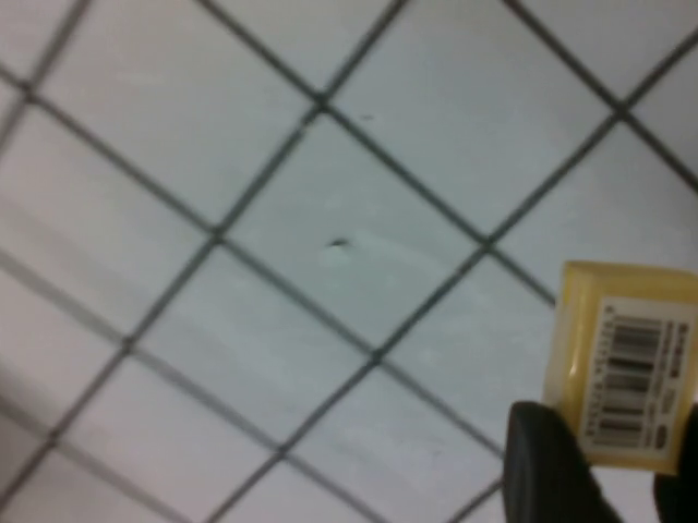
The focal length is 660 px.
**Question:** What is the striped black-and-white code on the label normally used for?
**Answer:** Scanning to identify a product

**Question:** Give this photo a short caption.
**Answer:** Yellow block above a tiled surface

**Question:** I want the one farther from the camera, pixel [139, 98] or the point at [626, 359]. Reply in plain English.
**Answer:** As for pixel [139, 98] and the point at [626, 359], the farther away is pixel [139, 98].

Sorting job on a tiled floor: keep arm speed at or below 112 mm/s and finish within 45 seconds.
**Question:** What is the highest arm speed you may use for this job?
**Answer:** The highest allowed arm speed is 112 mm/s.

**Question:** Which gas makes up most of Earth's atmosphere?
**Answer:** Nitrogen

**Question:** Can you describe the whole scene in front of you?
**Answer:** A yellowish block-shaped item with a white barcode label is at the right, between black gripper fingers. Behind it is a surface of pale square tiles with dark grout lines running diagonally. One tile near the middle has a small dark mark, and the picture is slightly blurry.

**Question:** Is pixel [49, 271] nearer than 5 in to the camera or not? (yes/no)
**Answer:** No

